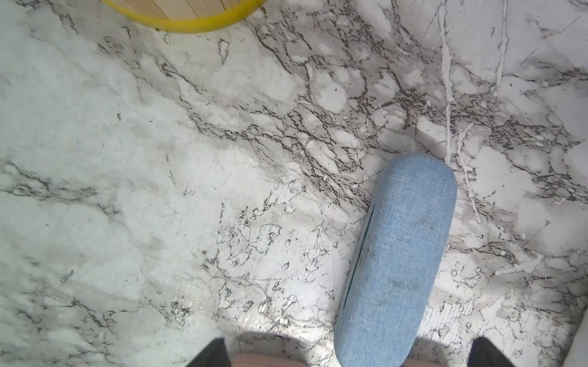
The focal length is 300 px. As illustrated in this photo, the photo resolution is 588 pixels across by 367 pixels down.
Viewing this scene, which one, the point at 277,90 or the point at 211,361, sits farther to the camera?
the point at 277,90

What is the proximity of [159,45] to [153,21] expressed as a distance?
1.7cm

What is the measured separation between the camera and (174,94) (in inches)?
8.89

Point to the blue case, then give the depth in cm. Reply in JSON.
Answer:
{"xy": [396, 263], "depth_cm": 19.4}

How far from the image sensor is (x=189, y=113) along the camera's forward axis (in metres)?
0.227

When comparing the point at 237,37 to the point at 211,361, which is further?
the point at 237,37

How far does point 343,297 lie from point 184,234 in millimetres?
123

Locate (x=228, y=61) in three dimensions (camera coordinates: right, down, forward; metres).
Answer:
(-0.045, -0.082, 0.224)

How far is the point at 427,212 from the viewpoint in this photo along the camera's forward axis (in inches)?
7.66

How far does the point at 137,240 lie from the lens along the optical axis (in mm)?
232

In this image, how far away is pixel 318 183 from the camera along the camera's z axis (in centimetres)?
22.8

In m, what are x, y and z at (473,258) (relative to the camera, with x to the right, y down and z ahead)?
(0.151, 0.059, 0.229)

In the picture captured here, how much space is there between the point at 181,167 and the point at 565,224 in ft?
1.043

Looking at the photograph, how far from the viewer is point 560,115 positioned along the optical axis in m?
0.221

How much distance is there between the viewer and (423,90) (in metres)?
0.222

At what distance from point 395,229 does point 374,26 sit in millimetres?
144

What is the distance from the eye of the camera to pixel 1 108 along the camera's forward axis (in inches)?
8.98
